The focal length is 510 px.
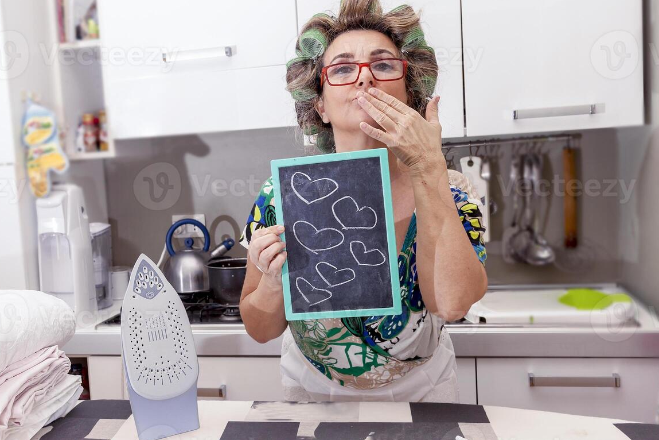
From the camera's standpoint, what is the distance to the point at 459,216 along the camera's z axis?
2.53 feet

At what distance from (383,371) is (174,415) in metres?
0.36

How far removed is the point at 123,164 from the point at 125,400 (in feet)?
2.10

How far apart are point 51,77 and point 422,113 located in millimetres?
905

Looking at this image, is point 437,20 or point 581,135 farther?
point 581,135

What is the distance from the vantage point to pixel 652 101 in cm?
103

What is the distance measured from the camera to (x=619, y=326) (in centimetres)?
108

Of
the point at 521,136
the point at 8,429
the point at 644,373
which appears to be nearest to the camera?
the point at 8,429

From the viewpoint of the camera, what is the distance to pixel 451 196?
0.73 meters

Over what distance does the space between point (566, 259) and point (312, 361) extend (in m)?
0.90

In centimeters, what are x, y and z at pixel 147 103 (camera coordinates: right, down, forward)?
(-42, -27, 120)

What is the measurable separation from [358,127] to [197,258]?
1.70 ft

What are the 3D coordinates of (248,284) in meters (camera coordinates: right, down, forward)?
(-0.13, 0.10, 0.85)

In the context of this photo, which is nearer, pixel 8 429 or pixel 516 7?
pixel 8 429

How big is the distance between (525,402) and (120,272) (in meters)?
0.95

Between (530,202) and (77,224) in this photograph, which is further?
(530,202)

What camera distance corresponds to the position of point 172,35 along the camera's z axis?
1177mm

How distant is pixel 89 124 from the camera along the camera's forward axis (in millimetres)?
1238

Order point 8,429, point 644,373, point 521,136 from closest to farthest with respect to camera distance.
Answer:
point 8,429 < point 644,373 < point 521,136

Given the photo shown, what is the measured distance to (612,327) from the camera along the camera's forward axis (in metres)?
1.10

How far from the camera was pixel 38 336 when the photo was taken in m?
0.73

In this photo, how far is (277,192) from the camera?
71 cm

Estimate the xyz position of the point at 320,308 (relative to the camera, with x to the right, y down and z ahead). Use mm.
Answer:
(-12, 126, 737)
